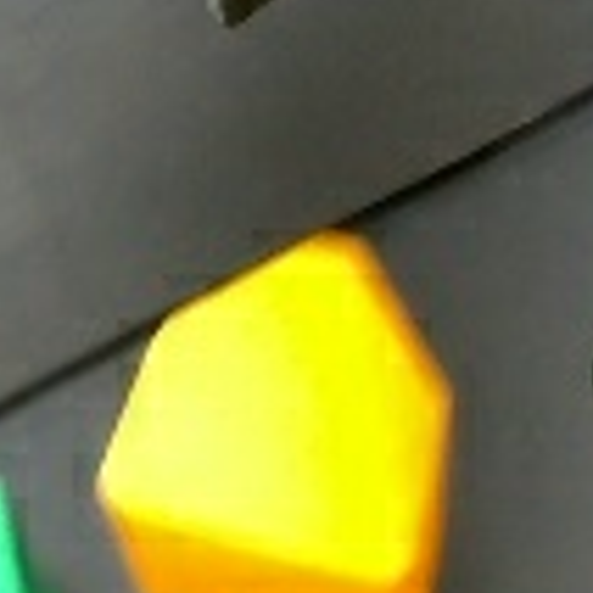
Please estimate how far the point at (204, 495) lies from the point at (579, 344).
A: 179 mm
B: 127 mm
A
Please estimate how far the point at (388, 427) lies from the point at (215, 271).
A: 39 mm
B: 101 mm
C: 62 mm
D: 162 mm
D
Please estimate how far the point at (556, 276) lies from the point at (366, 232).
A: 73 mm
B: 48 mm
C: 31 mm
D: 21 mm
A
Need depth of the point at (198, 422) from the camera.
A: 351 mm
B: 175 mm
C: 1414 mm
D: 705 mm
B
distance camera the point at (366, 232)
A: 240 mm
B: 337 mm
B
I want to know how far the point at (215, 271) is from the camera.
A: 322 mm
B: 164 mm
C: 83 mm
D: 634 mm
A
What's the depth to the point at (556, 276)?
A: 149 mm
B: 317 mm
B
